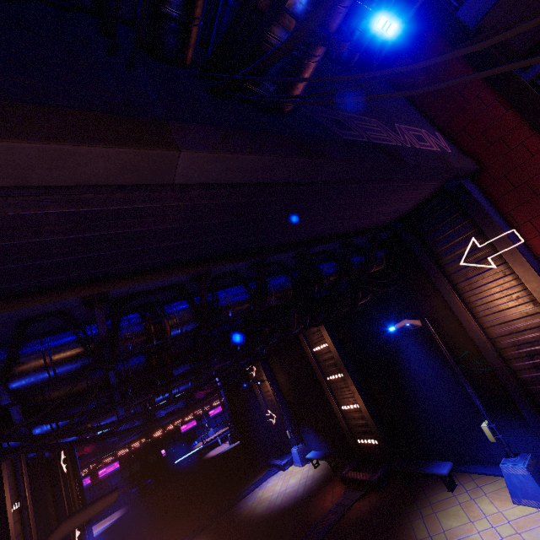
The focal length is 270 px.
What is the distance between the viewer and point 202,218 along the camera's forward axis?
442 cm

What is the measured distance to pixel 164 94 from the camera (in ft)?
11.8

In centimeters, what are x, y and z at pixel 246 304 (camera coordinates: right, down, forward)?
(-61, 91, 715)

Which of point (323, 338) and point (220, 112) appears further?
point (323, 338)

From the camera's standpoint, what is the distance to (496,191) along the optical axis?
8.43 metres

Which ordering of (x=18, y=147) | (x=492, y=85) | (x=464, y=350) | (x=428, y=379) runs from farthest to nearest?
(x=428, y=379)
(x=464, y=350)
(x=492, y=85)
(x=18, y=147)

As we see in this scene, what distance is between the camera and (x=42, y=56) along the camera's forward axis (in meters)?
3.00

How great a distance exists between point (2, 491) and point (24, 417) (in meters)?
4.64

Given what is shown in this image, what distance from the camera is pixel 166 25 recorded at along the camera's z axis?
147 inches

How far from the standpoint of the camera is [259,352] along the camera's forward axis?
7.36m

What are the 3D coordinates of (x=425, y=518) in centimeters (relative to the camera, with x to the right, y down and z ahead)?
(529, 845, 918)

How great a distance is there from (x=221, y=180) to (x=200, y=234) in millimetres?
1371

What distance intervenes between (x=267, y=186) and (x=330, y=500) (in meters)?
15.0

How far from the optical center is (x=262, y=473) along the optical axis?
768 inches

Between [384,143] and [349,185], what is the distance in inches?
61.2

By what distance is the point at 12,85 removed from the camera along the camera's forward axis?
2.60 metres

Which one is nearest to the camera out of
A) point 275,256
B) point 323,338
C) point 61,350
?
point 61,350

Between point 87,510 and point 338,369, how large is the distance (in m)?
12.5

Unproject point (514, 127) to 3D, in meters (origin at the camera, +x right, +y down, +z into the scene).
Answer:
(7.09, -4.12, 7.83)

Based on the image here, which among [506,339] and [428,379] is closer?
[506,339]

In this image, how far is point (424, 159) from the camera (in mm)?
6500

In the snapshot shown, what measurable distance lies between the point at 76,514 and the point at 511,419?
40.3 ft
